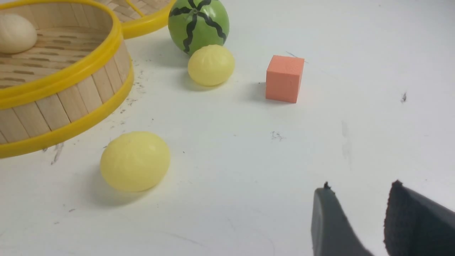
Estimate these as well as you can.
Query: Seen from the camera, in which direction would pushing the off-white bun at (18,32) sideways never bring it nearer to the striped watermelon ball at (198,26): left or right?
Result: Left.
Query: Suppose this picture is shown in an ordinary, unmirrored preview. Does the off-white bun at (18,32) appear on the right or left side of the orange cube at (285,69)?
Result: Left.
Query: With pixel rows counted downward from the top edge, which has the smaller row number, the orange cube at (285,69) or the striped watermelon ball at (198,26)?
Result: The striped watermelon ball.
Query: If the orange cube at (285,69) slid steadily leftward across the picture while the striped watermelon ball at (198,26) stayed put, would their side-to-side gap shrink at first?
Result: Yes.
